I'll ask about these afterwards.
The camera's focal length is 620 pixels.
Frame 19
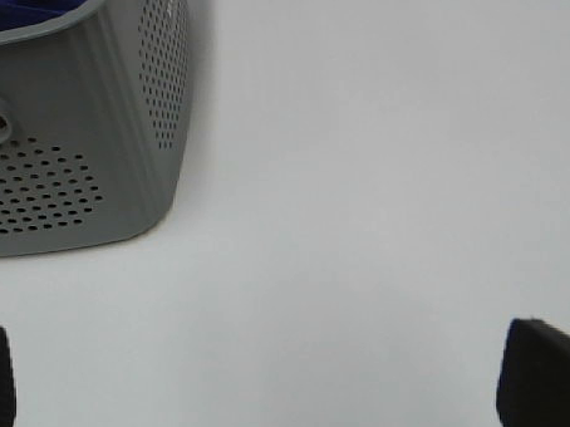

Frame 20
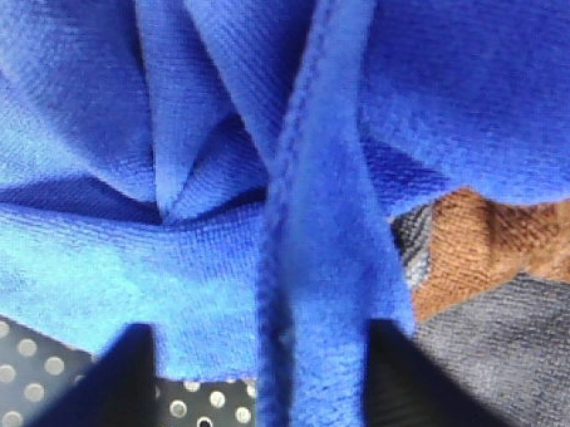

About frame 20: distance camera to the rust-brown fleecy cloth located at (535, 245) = 0.15 m
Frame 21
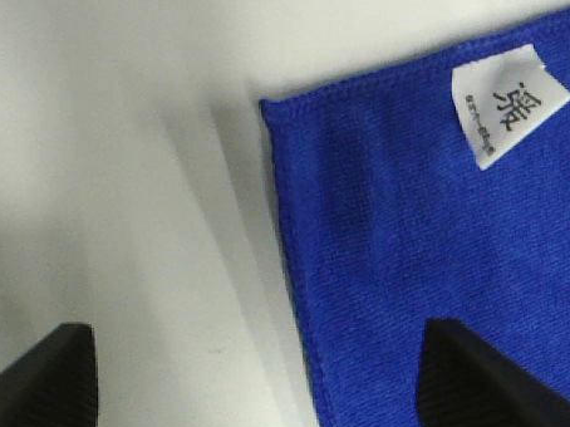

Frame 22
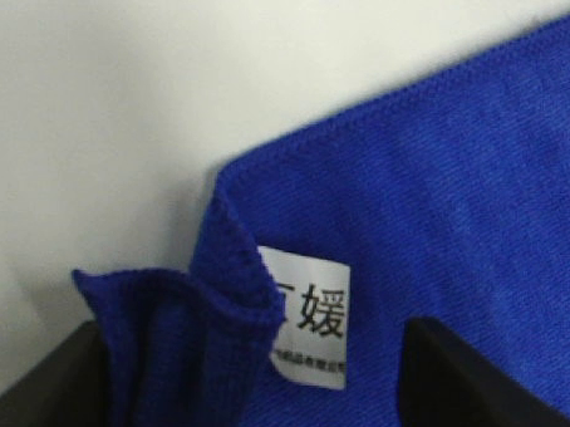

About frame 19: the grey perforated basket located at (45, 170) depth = 0.38 m
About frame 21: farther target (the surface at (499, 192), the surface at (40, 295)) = the surface at (499, 192)
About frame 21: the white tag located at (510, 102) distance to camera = 0.16 m
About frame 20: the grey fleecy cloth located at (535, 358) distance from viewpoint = 0.16 m
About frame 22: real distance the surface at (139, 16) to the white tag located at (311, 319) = 0.07 m
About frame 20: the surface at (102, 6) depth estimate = 0.12 m
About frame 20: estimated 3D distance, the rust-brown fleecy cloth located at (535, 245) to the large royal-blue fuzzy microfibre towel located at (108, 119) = 0.10 m
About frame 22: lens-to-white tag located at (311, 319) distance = 0.13 m
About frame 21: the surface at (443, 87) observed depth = 0.17 m
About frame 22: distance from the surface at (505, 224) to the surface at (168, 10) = 0.09 m
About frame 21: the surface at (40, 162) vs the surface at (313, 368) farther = the surface at (313, 368)
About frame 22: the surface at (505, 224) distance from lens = 0.15 m
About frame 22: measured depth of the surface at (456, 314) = 0.14 m
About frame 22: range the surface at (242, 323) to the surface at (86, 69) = 0.06 m
